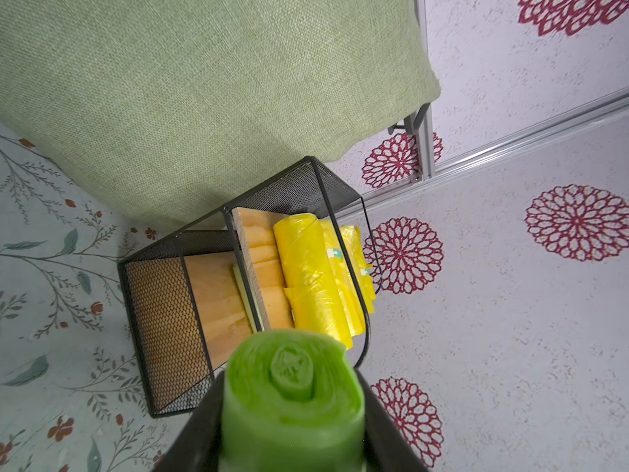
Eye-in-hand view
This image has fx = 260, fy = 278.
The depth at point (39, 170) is nine inches.
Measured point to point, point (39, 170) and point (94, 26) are six inches apart.
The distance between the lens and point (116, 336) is ten inches.
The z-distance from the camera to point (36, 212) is nine inches.
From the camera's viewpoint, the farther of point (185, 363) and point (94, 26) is point (185, 363).
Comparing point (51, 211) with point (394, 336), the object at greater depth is point (394, 336).
